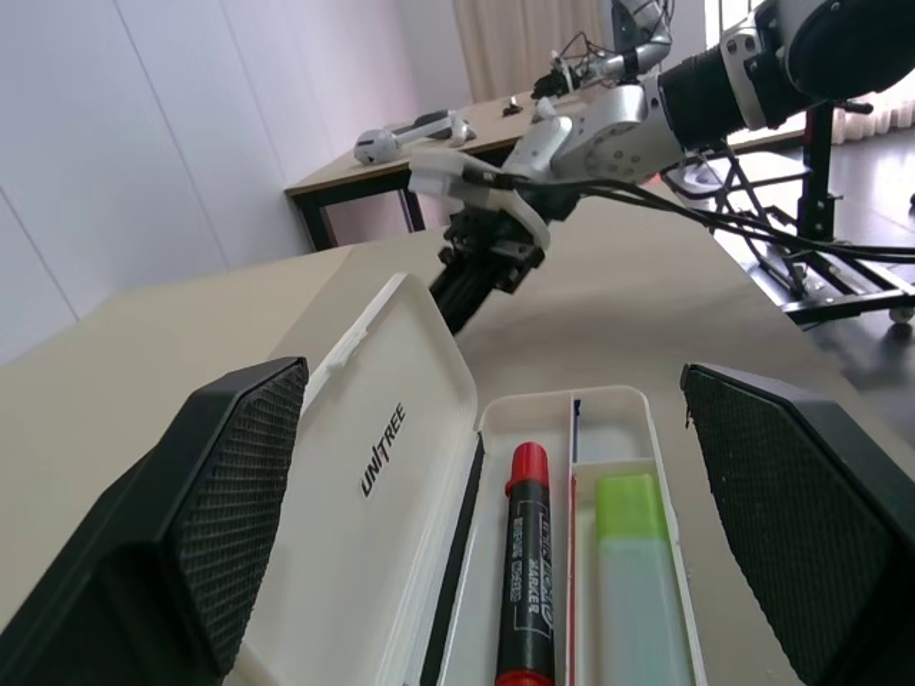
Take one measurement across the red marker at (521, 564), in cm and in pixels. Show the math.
Actual size ≈ 1.7 cm
Endpoints: (505, 564), (551, 564)
Size in pixels = 551 − 505 = 46 px
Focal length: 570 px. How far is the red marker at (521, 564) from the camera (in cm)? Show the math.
Distance = focal length × actual size ÷ size in pixels = 570 × 1.7 ÷ 46 = 21.1 cm
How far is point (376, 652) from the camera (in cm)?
18.7
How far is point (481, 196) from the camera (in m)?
0.352
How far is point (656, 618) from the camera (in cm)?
18.5
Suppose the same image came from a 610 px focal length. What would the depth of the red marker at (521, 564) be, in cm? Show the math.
Distance = focal length × actual size ÷ size in pixels = 610 × 1.7 ÷ 46 = 22.5 cm
